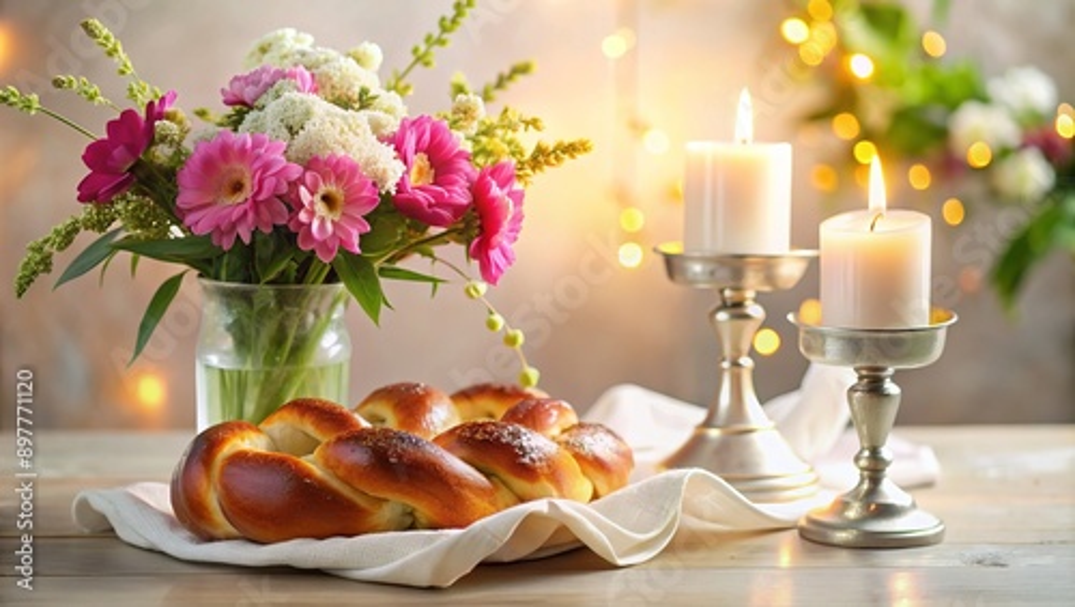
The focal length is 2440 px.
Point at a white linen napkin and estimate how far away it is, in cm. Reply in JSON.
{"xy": [536, 524], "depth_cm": 143.6}
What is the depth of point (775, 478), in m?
1.615
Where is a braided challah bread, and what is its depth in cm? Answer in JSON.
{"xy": [392, 466], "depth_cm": 141.1}
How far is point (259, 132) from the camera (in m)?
1.507
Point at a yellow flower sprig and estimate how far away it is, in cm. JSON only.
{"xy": [508, 332], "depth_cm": 161.9}
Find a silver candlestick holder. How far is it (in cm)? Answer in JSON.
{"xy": [736, 397], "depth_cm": 164.6}
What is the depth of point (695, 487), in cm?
152.3
